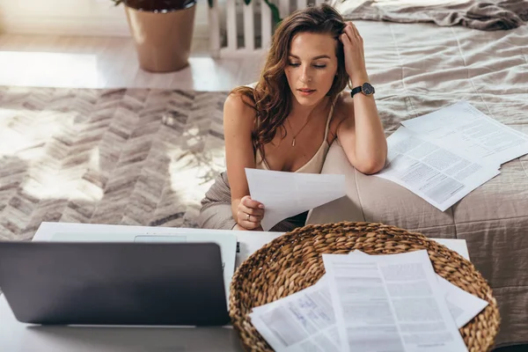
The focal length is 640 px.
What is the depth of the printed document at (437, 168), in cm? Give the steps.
Opposite edges: (387, 137), (491, 178)
Physical size ≈ 27.2 cm
Apparent size = √((491 − 387)² + (178 − 137)²) = 112 px
Distance = focal length × physical size ÷ apparent size = 640 × 27.2 ÷ 112 = 155.4 cm
